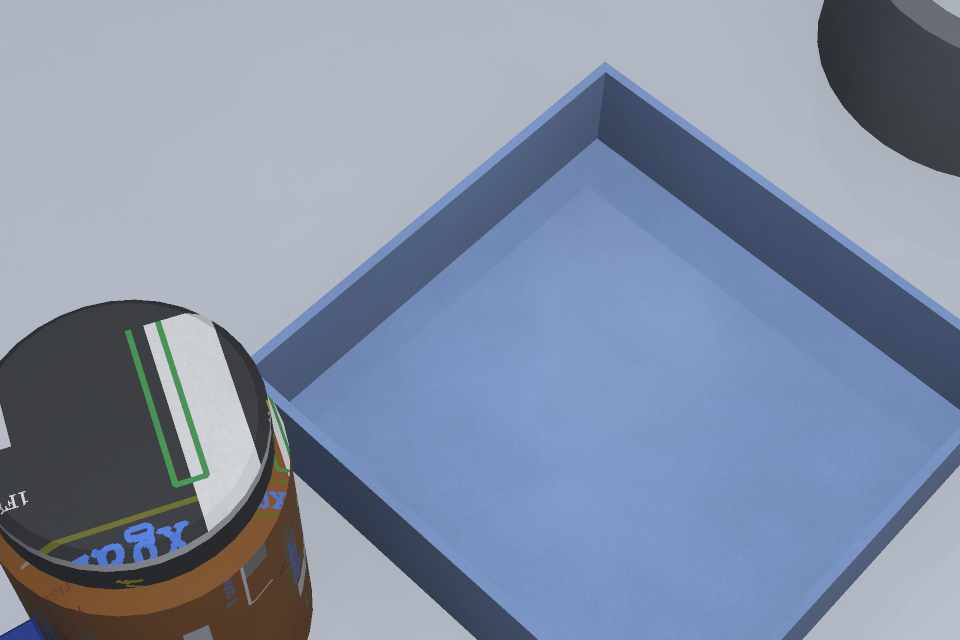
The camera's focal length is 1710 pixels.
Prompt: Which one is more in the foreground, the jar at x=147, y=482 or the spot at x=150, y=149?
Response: The jar at x=147, y=482.

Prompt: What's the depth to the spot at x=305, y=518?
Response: Roughly 41.4 centimeters.

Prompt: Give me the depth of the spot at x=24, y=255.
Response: Roughly 45.2 centimeters.

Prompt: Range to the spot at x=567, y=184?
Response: Roughly 46.5 centimeters.

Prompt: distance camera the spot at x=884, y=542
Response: Roughly 40.5 centimeters.

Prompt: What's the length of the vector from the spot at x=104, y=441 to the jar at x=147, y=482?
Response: Roughly 1.2 centimeters.

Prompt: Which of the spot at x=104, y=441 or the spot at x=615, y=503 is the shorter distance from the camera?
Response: The spot at x=104, y=441.

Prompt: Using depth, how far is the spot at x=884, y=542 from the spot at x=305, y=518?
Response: Roughly 13.8 centimeters.

